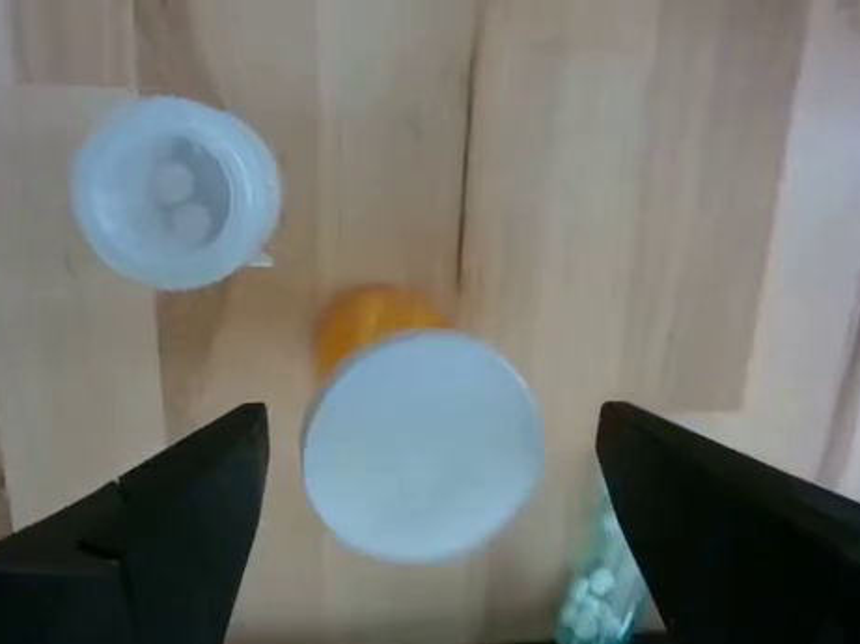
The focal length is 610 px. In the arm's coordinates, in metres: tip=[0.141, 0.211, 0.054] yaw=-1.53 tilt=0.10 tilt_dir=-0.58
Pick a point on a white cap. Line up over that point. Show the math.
White cap: pixel (424, 448)
Where the gripper would land: (431, 379)
Offset right in the picture ≈ -0.002 m
Offset up in the picture ≈ -0.016 m
Picture right, in the arm's axes = (cos(yaw), sin(yaw)) = (cos(-1.53), sin(-1.53)) = (0.041, -0.999)
Picture up, in the arm's axes = (-sin(yaw), cos(yaw)) = (0.999, 0.041)
Move = offset right × picture right + offset up × picture up = -0.002 × (0.041, -0.999) + (-0.016) × (0.999, 0.041) = (-0.016, 0.001) m
Goal = tip + move = (0.141, 0.211) + (-0.016, 0.001) = (0.125, 0.212) m
Distance to move = √((-0.016)² + 0.001²) = 0.016 m
Lined up before the move (within 0.02 m)? 0.016 < 0.02, so yes
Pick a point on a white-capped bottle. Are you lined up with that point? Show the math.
White-capped bottle: pixel (174, 191)
Where the gripper would land: (431, 379)
Offset right in the picture ≈ -0.053 m
Offset up in the picture ≈ 0.040 m
Picture right, in the arm's axes = (cos(yaw), sin(yaw)) = (cos(-1.53), sin(-1.53)) = (0.041, -0.999)
Picture up, in the arm's axes = (-sin(yaw), cos(yaw)) = (0.999, 0.041)
Move = offset right × picture right + offset up × picture up = -0.053 × (0.041, -0.999) + 0.040 × (0.999, 0.041) = (0.038, 0.055) m
Goal = tip + move = (0.141, 0.211) + (0.038, 0.055) = (0.179, 0.266) m
Distance to move = √(0.038² + 0.055²) = 0.067 m
Lined up (within 0.02 m)? 0.067 ≥ 0.02, so no
